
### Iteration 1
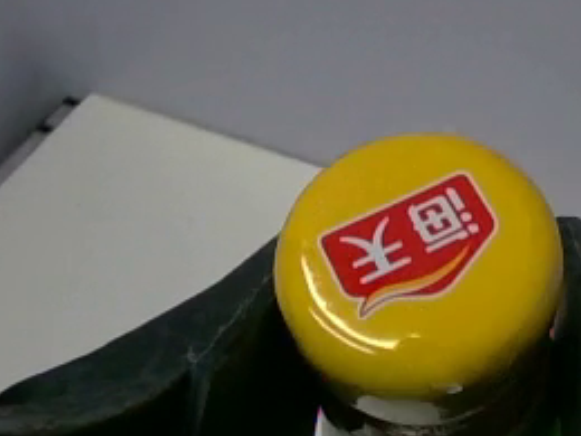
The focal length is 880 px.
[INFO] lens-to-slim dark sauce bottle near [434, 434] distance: 0.109 m
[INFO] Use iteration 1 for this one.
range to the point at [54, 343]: 0.543 m

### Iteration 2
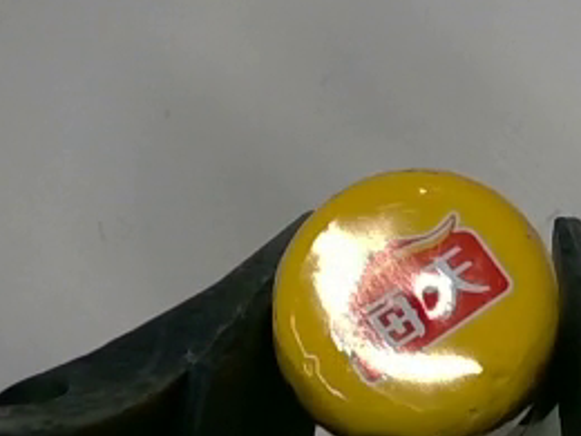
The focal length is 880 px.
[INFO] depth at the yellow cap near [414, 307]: 0.103 m

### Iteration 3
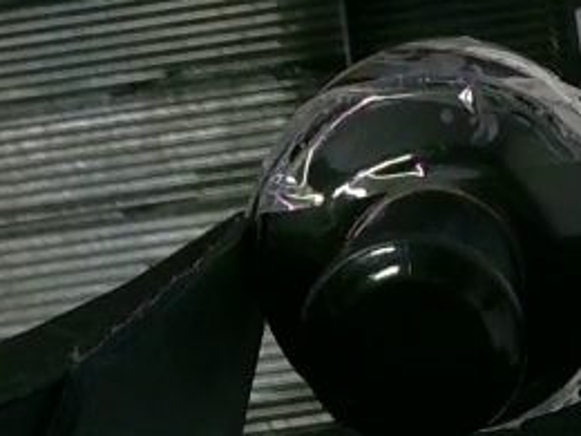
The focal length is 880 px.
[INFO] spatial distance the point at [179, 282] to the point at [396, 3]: 0.217 m

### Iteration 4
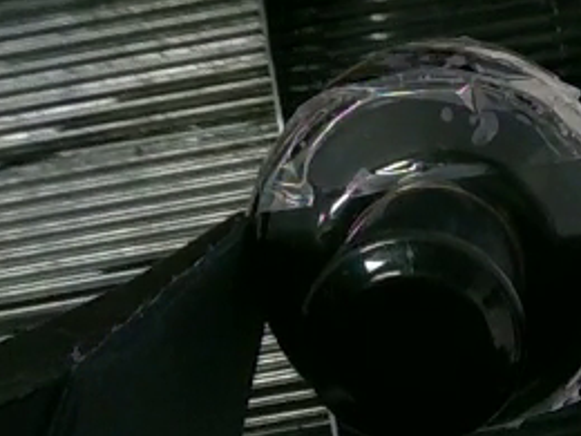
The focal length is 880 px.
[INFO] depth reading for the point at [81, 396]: 0.088 m
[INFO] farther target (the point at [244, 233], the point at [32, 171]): the point at [32, 171]
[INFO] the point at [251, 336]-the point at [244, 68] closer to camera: the point at [251, 336]

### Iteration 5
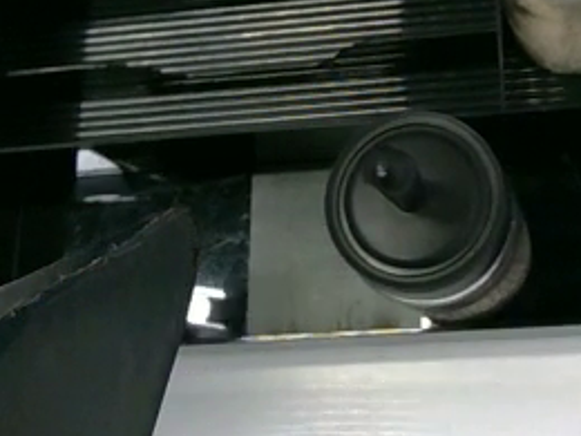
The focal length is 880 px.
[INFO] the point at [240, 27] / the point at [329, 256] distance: 0.120 m
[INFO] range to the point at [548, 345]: 0.373 m
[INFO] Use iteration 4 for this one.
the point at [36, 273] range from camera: 0.255 m

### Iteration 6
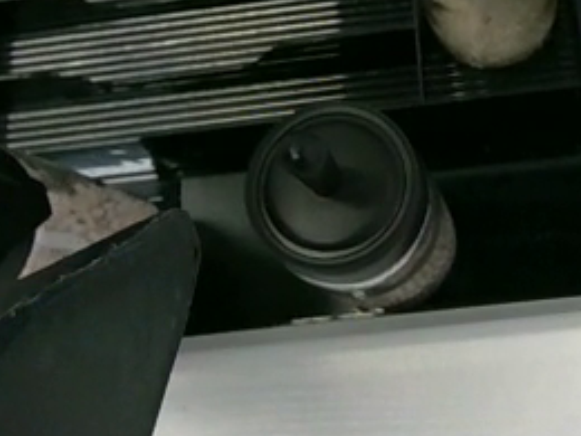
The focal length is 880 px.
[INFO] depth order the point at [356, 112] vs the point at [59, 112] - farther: the point at [59, 112]
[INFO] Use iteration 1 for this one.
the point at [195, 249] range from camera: 0.561 m
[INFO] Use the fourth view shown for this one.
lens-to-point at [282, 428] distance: 0.245 m
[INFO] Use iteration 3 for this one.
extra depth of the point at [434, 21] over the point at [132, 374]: 0.209 m
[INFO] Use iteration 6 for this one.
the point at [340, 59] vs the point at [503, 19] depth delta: 0.068 m
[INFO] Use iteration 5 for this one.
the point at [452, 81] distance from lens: 0.400 m
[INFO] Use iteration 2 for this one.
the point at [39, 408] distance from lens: 0.076 m
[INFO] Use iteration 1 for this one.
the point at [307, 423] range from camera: 0.121 m
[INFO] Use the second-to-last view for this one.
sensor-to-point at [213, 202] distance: 0.432 m
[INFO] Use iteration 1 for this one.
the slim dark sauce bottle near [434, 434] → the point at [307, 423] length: 0.019 m
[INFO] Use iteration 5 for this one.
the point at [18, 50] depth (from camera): 0.451 m
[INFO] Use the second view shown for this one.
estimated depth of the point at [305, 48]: 0.384 m
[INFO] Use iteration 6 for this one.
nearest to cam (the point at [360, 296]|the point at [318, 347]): the point at [360, 296]
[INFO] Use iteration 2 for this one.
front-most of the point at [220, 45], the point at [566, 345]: the point at [566, 345]
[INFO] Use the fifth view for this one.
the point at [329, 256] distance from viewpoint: 0.410 m
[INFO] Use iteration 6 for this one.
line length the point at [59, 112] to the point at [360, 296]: 0.196 m
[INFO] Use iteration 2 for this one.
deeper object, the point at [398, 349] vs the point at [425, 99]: the point at [425, 99]
